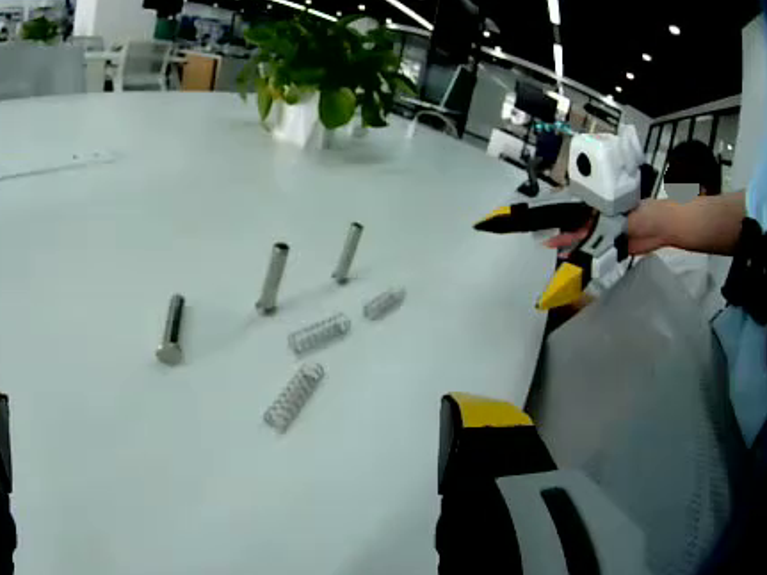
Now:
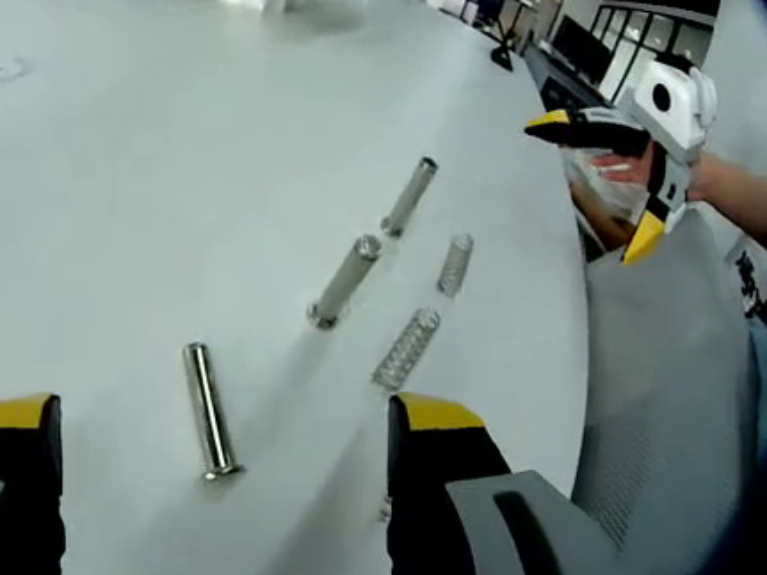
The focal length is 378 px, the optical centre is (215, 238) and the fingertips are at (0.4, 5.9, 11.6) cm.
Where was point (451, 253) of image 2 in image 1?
[380, 295]
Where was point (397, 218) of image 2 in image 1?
[341, 270]
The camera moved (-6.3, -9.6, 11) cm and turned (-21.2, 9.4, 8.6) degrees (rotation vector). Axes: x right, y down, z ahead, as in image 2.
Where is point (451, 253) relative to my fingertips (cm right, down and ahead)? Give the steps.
Match in image 1: (380, 295)
Lens distortion: too large to triangulate
Depth by eye ~ 21.5 cm
Right of the camera ~ 15.6 cm
Down from the camera ~ 1.0 cm
Offset = (right, down, depth) - fingertips = (15.6, 1.0, 21.5) - (0.4, 5.9, 11.6) = (15.2, -4.9, 9.9) cm
Would closing now pinch that exact spot? no
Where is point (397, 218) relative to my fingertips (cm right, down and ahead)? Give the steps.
Match in image 1: (341, 270)
Lens distortion: too large to triangulate
Depth by eye ~ 22.0 cm
Right of the camera ~ 11.6 cm
Down from the camera ~ -1.3 cm
Offset = (right, down, depth) - fingertips = (11.6, -1.3, 22.0) - (0.4, 5.9, 11.6) = (11.2, -7.2, 10.4) cm
Would closing now pinch that exact spot? no
